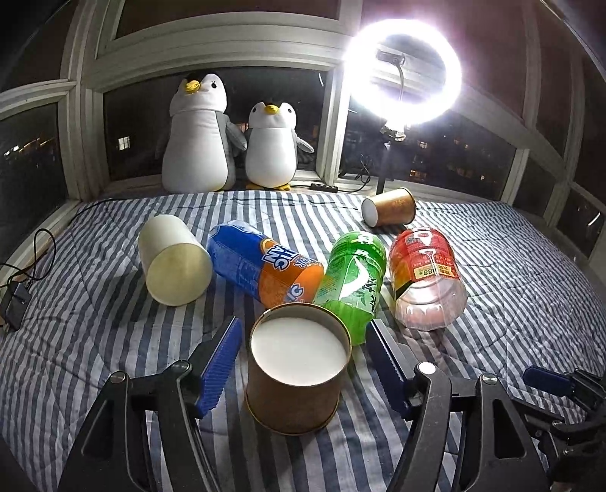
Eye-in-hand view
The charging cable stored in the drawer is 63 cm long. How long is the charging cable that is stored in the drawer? 63 cm
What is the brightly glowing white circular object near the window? It is a ring light.
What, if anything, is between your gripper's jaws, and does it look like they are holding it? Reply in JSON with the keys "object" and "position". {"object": "brown cup with a white inside", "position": "between the jaws, not clearly gripped"}
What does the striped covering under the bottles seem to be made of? Woven fabric
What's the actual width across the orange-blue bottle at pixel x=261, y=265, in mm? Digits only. 56
